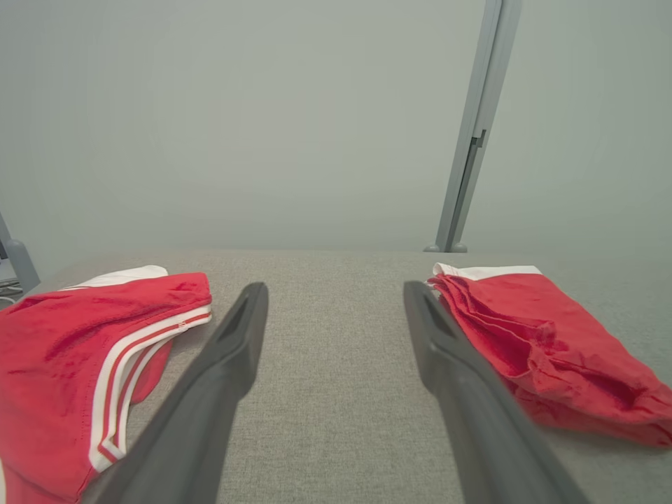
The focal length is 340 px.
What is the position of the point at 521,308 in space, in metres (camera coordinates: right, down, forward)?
(0.164, 0.050, 0.296)

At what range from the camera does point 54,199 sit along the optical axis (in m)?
0.716

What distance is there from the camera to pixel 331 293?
1.268 feet

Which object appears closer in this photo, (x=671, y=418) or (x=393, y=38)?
(x=671, y=418)

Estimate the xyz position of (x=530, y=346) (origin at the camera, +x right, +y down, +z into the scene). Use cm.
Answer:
(12.6, 6.1, 21.4)

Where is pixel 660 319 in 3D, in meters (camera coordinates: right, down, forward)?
(0.372, 0.077, 0.367)

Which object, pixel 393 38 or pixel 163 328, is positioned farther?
pixel 393 38

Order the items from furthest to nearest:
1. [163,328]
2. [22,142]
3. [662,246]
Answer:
[662,246] → [22,142] → [163,328]

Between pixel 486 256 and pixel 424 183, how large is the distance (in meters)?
0.291

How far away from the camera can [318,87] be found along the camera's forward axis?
2.156ft

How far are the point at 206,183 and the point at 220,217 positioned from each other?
3.07 inches

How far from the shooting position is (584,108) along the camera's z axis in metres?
0.699

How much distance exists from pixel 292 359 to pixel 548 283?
259mm

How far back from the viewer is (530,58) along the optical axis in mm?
656

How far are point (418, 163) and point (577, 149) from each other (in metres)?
0.357

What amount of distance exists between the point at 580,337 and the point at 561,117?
2.046 feet

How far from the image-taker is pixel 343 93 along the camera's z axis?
2.178 ft

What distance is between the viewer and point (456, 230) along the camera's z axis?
82.2 cm

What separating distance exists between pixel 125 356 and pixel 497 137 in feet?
2.490

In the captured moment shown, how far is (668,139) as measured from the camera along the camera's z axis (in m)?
0.730

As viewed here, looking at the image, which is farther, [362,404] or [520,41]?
[520,41]

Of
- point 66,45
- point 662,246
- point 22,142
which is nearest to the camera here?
point 66,45

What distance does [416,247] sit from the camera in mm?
827
